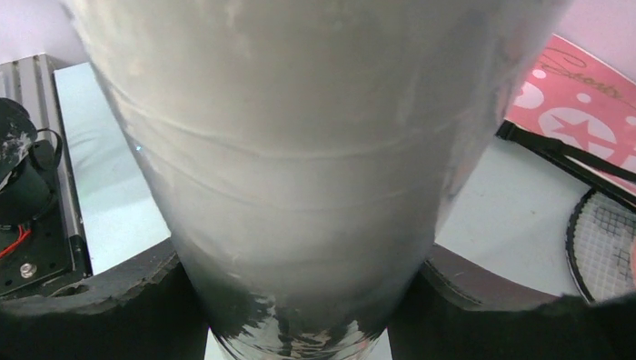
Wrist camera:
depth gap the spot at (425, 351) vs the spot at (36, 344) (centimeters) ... 4.4
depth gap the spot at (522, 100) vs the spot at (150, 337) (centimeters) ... 46.2
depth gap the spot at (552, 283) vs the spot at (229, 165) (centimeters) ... 33.9
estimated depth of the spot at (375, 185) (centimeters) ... 6.4
